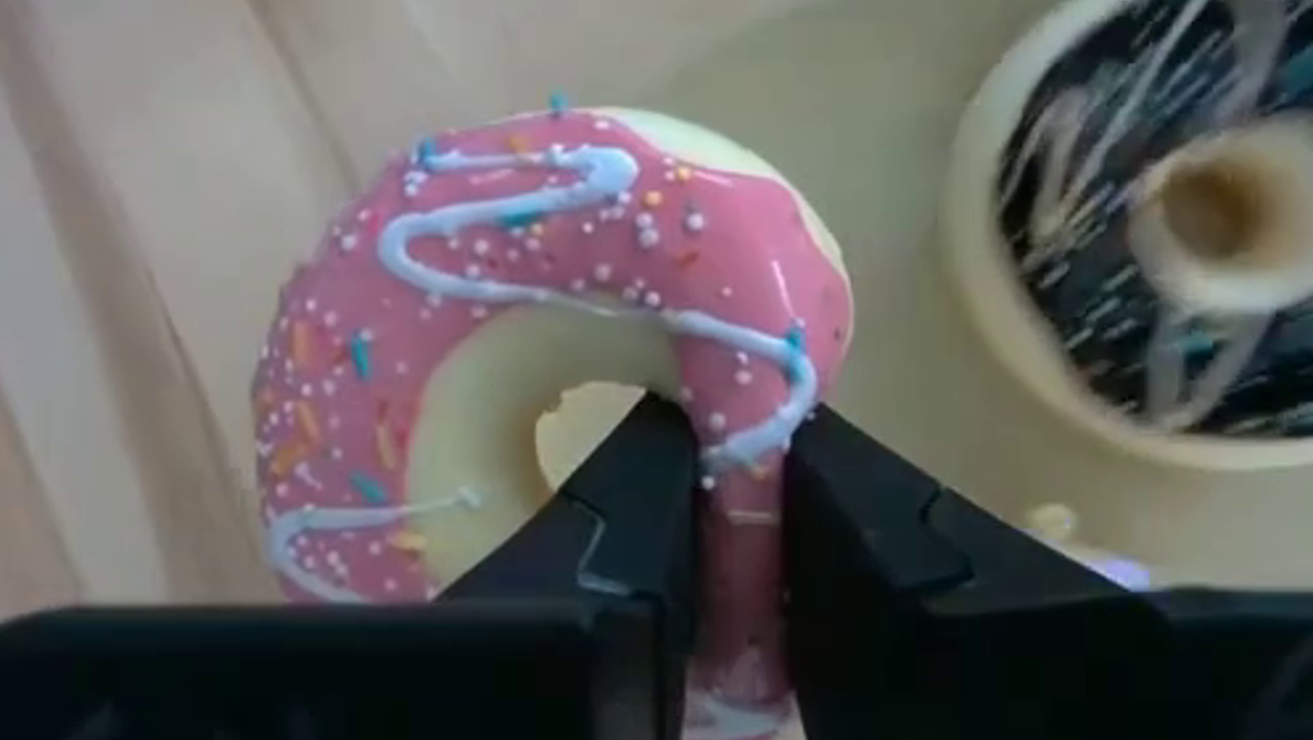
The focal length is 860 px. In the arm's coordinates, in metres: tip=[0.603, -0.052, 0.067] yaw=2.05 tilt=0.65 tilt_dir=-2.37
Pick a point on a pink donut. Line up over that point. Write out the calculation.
Pink donut: at (727, 432)
Going straight down, the gripper lands at: (741, 424)
Error right in the picture ~ 0.001 m
Error up in the picture ~ -0.003 m
Picture right, in the arm's axes = (cos(yaw), sin(yaw)) = (cos(2.05), sin(2.05)) = (-0.461, 0.887)
Picture up, in the arm's axes = (-sin(yaw), cos(yaw)) = (-0.887, -0.461)
Move = error right * picture right + error up * picture up = 0.001 * (-0.461, 0.887) + (-0.003) * (-0.887, -0.461) = (0.002, 0.002) m
New position = tip + move = (0.603, -0.052) + (0.002, 0.002) = (0.605, -0.050) m
Distance to move = sqrt(0.002**2 + 0.002**2) = 0.003 m
Lined up before moving (within 0.02 m)? 0.003 < 0.02, so yes
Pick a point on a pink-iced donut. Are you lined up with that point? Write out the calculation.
Pink-iced donut: at (558, 339)
Going straight down, the gripper lands at: (741, 424)
Error right in the picture ~ -0.016 m
Error up in the picture ~ 0.007 m
Picture right, in the arm's axes = (cos(yaw), sin(yaw)) = (cos(2.05), sin(2.05)) = (-0.461, 0.887)
Picture up, in the arm's axes = (-sin(yaw), cos(yaw)) = (-0.887, -0.461)
Move = error right * picture right + error up * picture up = -0.016 * (-0.461, 0.887) + 0.007 * (-0.887, -0.461) = (0.001, -0.017) m
New position = tip + move = (0.603, -0.052) + (0.001, -0.017) = (0.604, -0.069) m
Distance to move = sqrt(0.001**2 + (-0.017)**2) = 0.017 m
Lined up (within 0.02 m)? 0.017 < 0.02, so yes
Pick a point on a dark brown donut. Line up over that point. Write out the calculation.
Dark brown donut: at (1248, 207)
Going straight down, the gripper lands at: (741, 424)
Error right in the picture ~ 0.074 m
Error up in the picture ~ 0.034 m
Picture right, in the arm's axes = (cos(yaw), sin(yaw)) = (cos(2.05), sin(2.05)) = (-0.461, 0.887)
Picture up, in the arm's axes = (-sin(yaw), cos(yaw)) = (-0.887, -0.461)
Move = error right * picture right + error up * picture up = 0.074 * (-0.461, 0.887) + 0.034 * (-0.887, -0.461) = (-0.064, 0.050) m
New position = tip + move = (0.603, -0.052) + (-0.064, 0.050) = (0.539, -0.002) m
Distance to move = sqrt((-0.064)**2 + 0.050**2) = 0.081 m
Lined up before moving (within 0.02 m)? 0.081 >= 0.02, so no
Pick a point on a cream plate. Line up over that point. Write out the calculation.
Cream plate: at (928, 75)
Going straight down, the gripper lands at: (741, 424)
Error right in the picture ~ 0.032 m
Error up in the picture ~ 0.073 m
Picture right, in the arm's axes = (cos(yaw), sin(yaw)) = (cos(2.05), sin(2.05)) = (-0.461, 0.887)
Picture up, in the arm's axes = (-sin(yaw), cos(yaw)) = (-0.887, -0.461)
Move = error right * picture right + error up * picture up = 0.032 * (-0.461, 0.887) + 0.073 * (-0.887, -0.461) = (-0.080, -0.005) m
New position = tip + move = (0.603, -0.052) + (-0.080, -0.005) = (0.523, -0.057) m
Distance to move = sqrt((-0.080)**2 + (-0.005)**2) = 0.080 m
Lined up before moving (within 0.02 m)? 0.080 >= 0.02, so no
